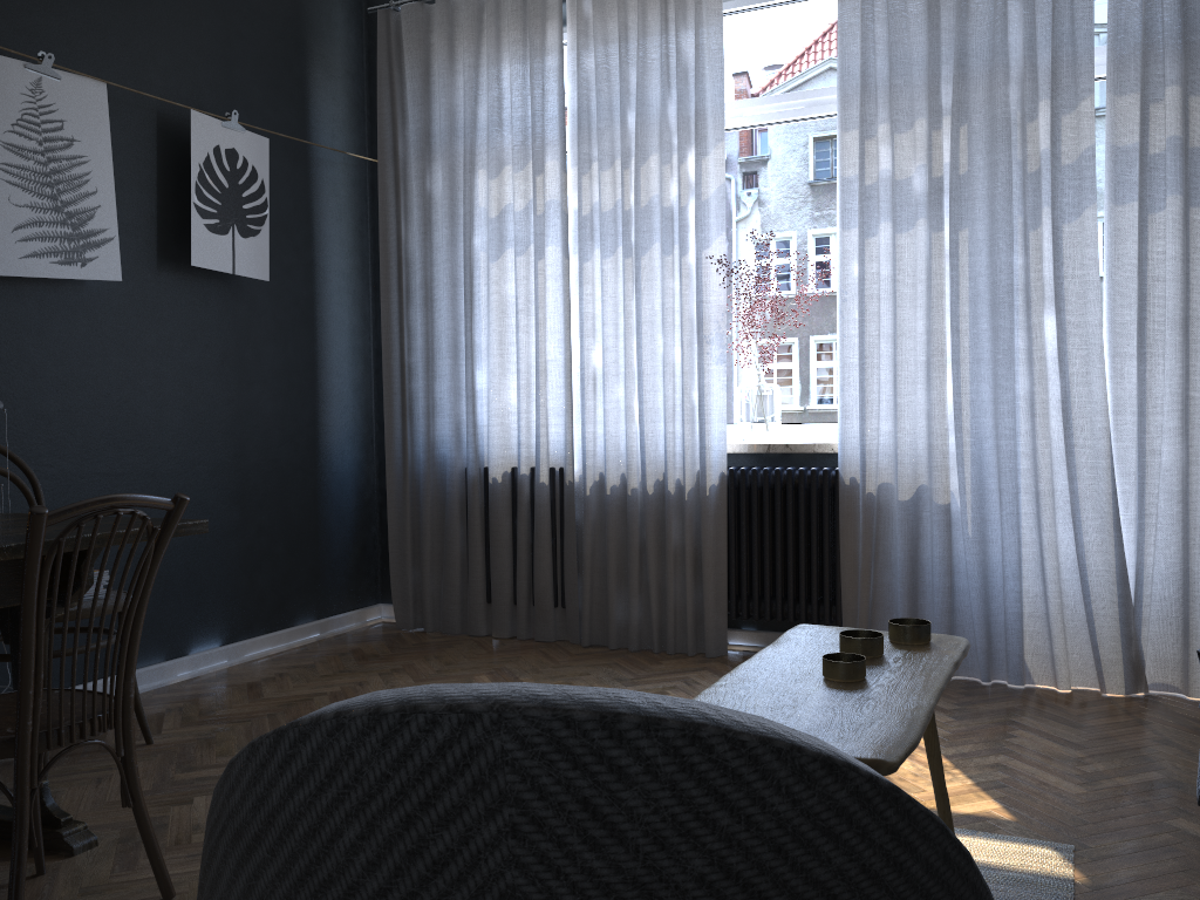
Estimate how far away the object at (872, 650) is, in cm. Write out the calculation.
Edge pixels: (822, 662), (930, 640)
True size ≈ 17.9 cm
Size in pixels = √((930 − 822)² + (662 − 640)²) = 110 px
Focal length ≈ 1040 px
Distance = focal length × true size / size in pixels = 1040 × 17.9 / 110 = 169.2 cm
